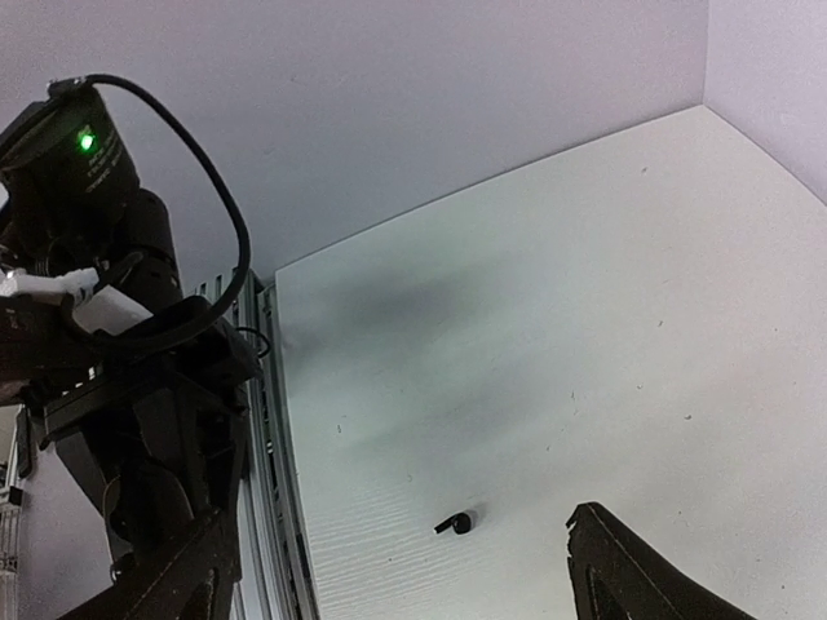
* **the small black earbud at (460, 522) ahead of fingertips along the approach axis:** 16.1 cm
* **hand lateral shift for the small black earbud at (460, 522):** Right: 4.8 cm
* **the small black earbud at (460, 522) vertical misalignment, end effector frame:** Down: 21.5 cm
